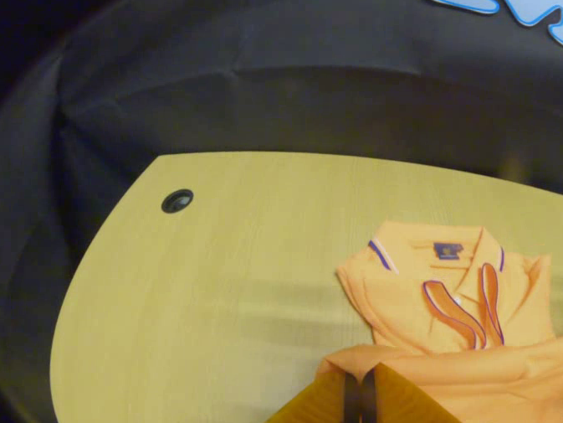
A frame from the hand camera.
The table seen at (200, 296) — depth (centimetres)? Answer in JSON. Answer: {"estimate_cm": 38.0}
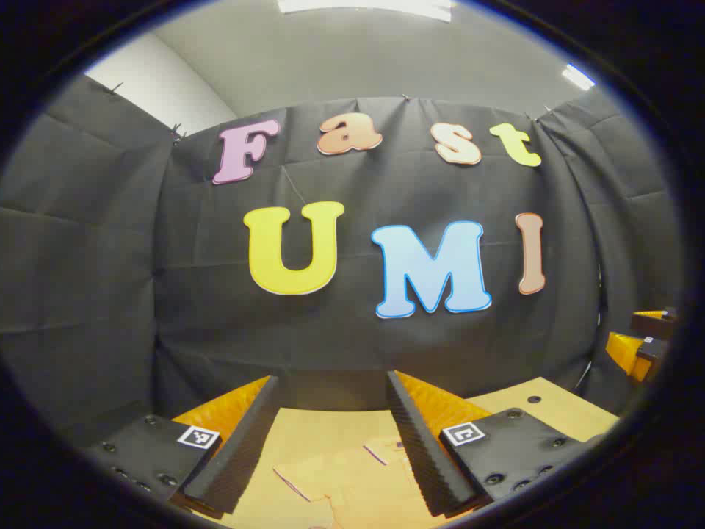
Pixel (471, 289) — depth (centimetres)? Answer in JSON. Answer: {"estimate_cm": 75.5}
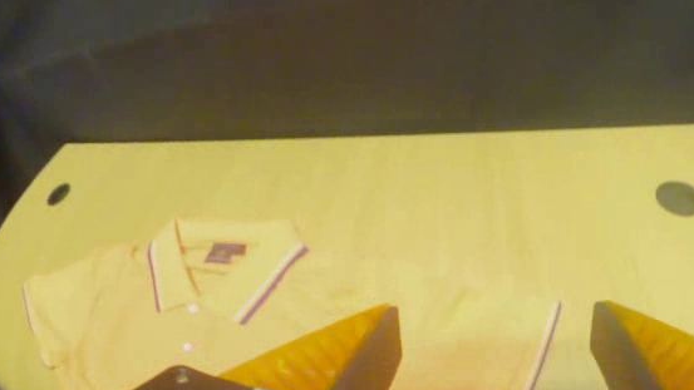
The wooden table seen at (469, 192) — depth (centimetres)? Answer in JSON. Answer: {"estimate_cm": 39.8}
